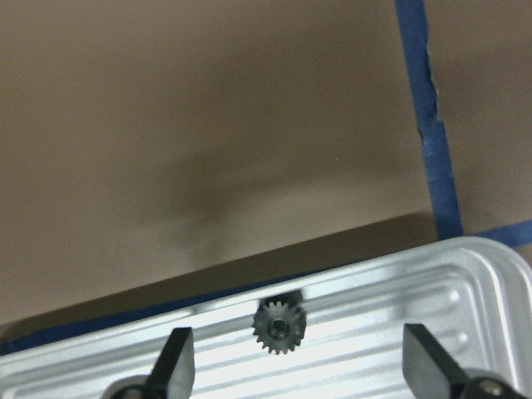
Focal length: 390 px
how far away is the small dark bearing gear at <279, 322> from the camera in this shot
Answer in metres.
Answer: around 0.158 metres
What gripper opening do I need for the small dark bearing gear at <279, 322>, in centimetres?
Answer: around 2.0 centimetres
